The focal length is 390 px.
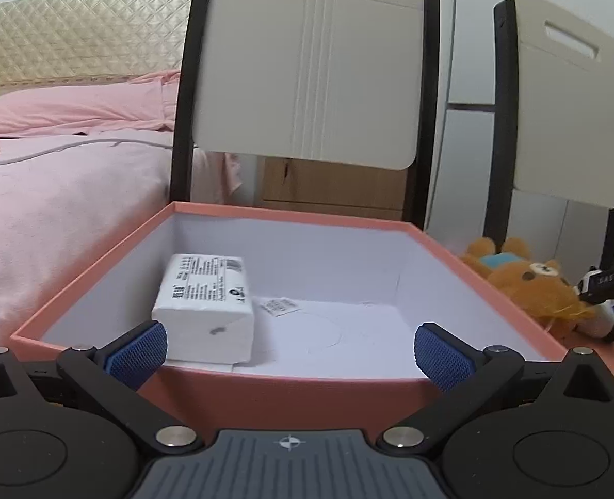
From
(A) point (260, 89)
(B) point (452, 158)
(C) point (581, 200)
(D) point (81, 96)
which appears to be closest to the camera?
(A) point (260, 89)

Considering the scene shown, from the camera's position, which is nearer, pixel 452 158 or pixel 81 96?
pixel 81 96

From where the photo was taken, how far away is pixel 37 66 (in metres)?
0.98

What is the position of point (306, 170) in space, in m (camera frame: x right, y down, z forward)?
(0.000, -0.192, 0.929)

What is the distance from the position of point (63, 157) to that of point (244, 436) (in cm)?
43.2

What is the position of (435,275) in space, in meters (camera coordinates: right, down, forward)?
(0.138, 0.028, 0.399)

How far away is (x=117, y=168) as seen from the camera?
0.39m

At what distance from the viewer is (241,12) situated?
17.00 inches

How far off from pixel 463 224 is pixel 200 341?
116.4cm

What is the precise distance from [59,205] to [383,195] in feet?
2.76

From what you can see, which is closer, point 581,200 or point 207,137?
point 207,137

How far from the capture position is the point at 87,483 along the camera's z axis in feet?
0.14

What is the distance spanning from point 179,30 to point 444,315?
3.881 feet

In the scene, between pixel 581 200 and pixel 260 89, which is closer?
pixel 260 89

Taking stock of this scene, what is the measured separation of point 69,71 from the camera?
1.01m

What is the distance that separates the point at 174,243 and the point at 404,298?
0.30 m

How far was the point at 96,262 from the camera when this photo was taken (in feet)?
0.80

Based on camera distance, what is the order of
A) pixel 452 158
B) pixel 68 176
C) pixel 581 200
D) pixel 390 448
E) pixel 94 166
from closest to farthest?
pixel 390 448, pixel 68 176, pixel 94 166, pixel 581 200, pixel 452 158

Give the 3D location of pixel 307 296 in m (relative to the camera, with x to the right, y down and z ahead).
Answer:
(0.000, 0.061, 0.504)

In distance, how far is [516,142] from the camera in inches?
19.57

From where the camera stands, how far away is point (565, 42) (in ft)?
1.61

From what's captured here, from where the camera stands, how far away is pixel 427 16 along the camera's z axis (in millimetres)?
452

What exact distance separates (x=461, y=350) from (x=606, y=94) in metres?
0.71
